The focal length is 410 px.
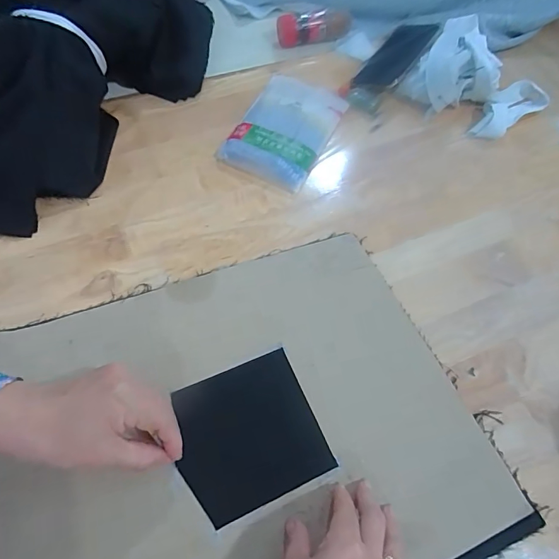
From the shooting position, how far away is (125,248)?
0.451m

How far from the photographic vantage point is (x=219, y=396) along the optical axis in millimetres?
378

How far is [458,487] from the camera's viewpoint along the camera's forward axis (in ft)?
1.134

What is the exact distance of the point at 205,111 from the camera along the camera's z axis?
0.558m

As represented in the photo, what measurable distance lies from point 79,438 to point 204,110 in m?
0.440

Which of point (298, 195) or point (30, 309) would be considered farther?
point (298, 195)

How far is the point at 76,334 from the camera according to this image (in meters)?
0.394

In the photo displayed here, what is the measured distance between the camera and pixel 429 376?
39.5cm

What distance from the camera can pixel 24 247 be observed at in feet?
1.460

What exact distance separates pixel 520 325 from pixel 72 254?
476mm

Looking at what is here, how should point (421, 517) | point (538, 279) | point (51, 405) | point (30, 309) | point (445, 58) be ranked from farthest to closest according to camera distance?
1. point (445, 58)
2. point (538, 279)
3. point (30, 309)
4. point (421, 517)
5. point (51, 405)

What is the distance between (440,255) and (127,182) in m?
0.371

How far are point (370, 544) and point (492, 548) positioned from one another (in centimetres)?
12.5

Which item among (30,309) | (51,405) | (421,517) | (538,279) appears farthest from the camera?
(538,279)

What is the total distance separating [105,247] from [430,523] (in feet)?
1.330

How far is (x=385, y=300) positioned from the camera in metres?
0.433

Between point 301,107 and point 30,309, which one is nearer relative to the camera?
point 30,309

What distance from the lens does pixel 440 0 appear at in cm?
66.3

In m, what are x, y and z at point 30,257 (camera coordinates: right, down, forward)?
(-0.263, -0.023, 0.439)

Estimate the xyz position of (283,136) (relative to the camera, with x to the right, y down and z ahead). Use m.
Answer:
(0.005, -0.178, 0.516)

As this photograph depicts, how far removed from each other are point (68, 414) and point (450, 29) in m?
0.653

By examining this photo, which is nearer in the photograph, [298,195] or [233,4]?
[298,195]

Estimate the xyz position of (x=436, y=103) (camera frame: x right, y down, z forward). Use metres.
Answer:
(0.214, -0.240, 0.565)
